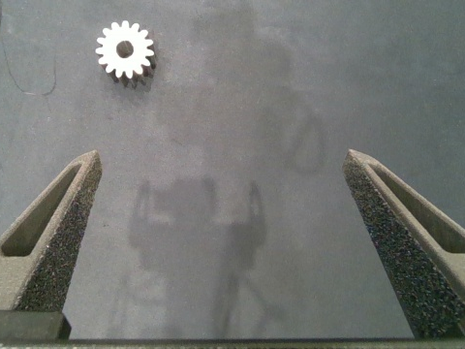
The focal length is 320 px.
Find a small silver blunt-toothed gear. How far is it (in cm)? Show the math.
Position in the image: (125, 51)
Opposite edges: (110, 29), (144, 75)
Span in the image = √((144 − 110)² + (75 − 29)²) = 57 px
Real span ≈ 4.9 cm
Depth = focal length × real span / span in the image = 320 × 4.9 / 57 = 27.5 cm
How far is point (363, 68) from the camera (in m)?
0.310
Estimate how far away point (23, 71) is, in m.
0.300
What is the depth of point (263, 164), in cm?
30.8
